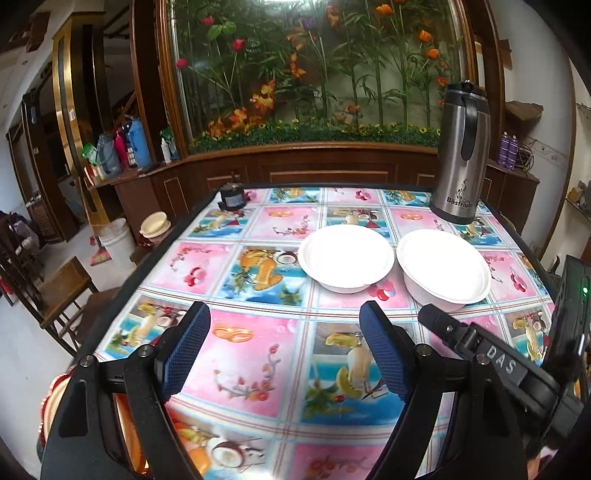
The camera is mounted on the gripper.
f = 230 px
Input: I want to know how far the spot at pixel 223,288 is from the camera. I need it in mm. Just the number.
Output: 327
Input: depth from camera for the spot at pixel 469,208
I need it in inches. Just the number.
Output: 14.5
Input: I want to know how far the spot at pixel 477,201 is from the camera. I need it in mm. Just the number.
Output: 362
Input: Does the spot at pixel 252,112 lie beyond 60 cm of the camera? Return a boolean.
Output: true
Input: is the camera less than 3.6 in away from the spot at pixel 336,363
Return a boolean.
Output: false
